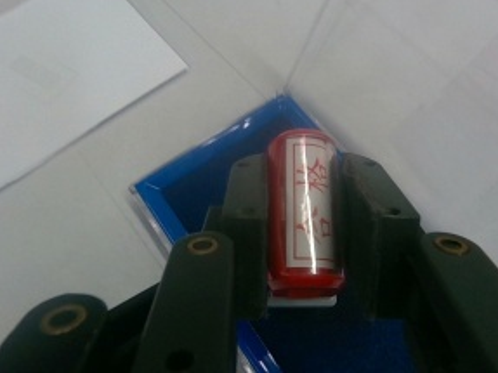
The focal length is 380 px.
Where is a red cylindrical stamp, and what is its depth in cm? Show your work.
Location: (304, 271)
Edge pixels: (304, 129), (306, 297)
Apparent size = √((306 - 304)² + (297 - 129)²) = 168 px
True size ≈ 4.1 cm
Depth = focal length · true size / apparent size = 380 · 4.1 / 168 = 9.3 cm
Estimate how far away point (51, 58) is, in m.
0.206
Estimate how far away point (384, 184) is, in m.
0.085
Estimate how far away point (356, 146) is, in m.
0.190
